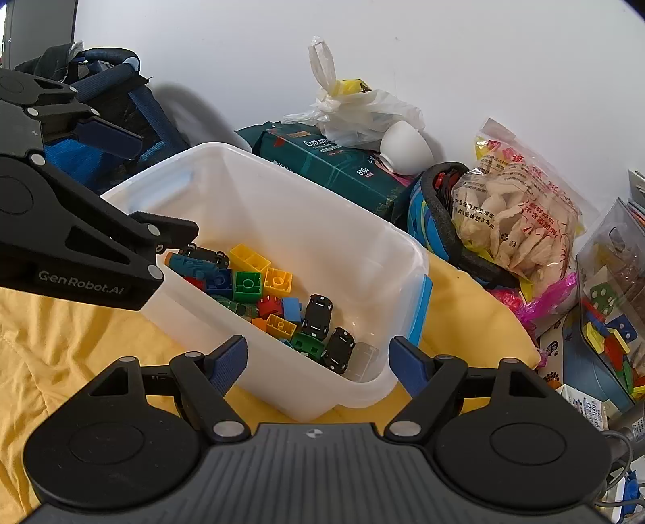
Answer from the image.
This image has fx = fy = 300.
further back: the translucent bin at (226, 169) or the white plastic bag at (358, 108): the white plastic bag
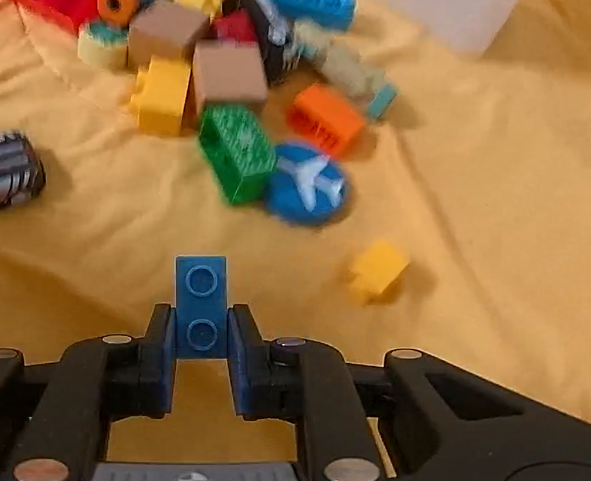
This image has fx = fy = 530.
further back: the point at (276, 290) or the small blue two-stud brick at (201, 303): the point at (276, 290)
